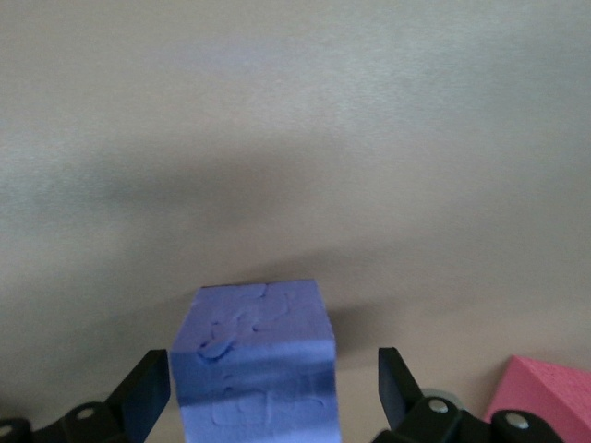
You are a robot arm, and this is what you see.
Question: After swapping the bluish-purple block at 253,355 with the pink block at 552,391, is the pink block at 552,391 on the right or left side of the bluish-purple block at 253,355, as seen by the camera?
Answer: Left

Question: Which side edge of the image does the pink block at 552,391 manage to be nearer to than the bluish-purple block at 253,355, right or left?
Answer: Right

